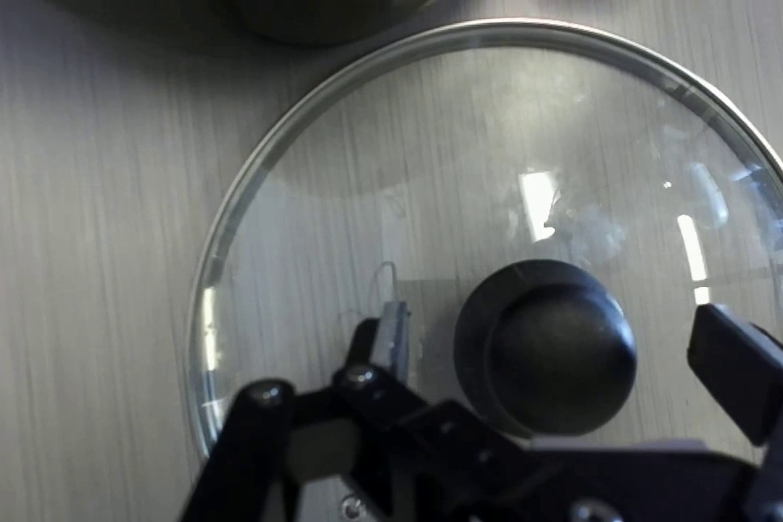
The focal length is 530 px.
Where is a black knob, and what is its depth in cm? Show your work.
Position in the image: (545, 356)
Edges: (454, 350), (633, 344)
Apparent size = √((633 - 454)² + (350 - 344)²) = 179 px
Real size ≈ 5.7 cm
Depth = focal length · real size / apparent size = 530 · 5.7 / 179 = 16.9 cm
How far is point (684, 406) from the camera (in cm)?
21.7
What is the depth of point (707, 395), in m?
0.218
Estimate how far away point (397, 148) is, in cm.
21.7
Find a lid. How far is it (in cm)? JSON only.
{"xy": [513, 142], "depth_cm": 22.0}
